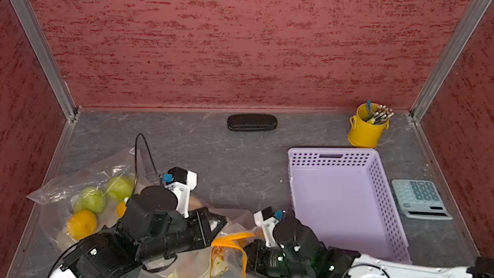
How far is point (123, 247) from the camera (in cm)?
53.5
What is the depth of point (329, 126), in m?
1.20
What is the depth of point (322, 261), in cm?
65.1
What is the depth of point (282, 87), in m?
1.18
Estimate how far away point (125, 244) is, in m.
0.53
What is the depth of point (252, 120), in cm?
118.1
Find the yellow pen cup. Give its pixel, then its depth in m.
(366, 128), 1.075 m
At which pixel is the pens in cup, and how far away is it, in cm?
(376, 114), 99.7 cm
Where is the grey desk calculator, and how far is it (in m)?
(417, 199), 1.001 m
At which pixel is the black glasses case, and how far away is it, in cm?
(241, 121), 118.1 cm
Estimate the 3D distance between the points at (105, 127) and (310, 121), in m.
0.68
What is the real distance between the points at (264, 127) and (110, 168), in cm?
48.7
